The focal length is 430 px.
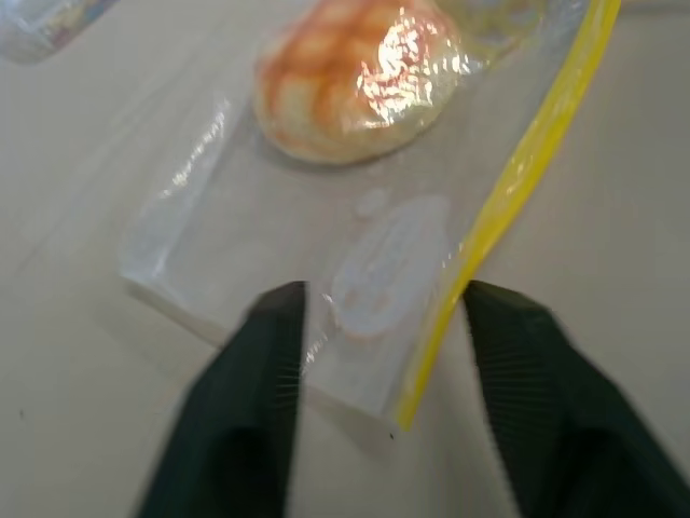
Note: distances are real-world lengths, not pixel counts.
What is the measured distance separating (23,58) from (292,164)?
0.872 ft

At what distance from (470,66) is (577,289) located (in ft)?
0.33

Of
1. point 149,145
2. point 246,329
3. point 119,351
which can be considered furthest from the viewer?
point 149,145

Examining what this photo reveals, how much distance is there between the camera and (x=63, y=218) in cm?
19.0

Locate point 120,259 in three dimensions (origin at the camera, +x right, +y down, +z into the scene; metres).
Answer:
(-0.087, -0.001, 0.165)

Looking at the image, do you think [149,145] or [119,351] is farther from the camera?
[149,145]

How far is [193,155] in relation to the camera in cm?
18.2

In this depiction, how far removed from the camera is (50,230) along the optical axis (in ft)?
0.62

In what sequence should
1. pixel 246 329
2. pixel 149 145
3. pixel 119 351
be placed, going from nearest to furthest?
pixel 246 329 → pixel 119 351 → pixel 149 145

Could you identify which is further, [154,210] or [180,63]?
[180,63]

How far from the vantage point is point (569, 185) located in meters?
0.12

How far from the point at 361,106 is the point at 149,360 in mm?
113

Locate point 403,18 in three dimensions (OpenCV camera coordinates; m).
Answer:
(0.023, -0.091, 0.159)

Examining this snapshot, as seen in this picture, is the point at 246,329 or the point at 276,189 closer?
the point at 246,329

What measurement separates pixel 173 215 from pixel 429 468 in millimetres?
132

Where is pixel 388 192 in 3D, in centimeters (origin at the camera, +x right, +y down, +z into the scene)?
(1.6, -2.4, 15.0)

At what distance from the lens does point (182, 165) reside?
0.594 feet

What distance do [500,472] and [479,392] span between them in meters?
0.02

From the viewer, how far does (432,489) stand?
93 mm

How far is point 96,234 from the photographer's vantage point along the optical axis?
17.7cm

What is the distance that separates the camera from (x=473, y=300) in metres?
0.10

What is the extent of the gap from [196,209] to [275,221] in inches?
1.43

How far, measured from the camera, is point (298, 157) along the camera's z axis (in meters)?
0.17
